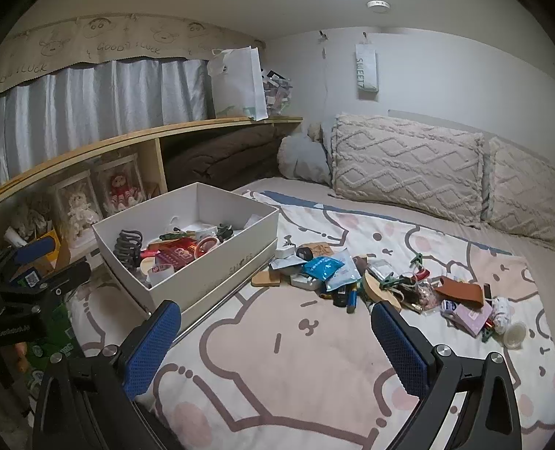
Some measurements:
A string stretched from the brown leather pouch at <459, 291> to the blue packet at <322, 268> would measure 11 in.
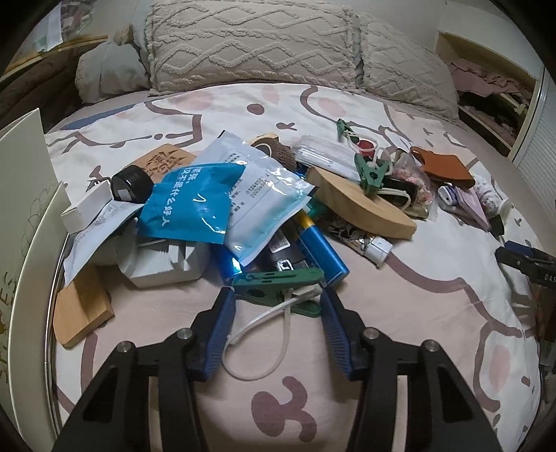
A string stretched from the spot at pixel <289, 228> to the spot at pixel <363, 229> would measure 2 in.
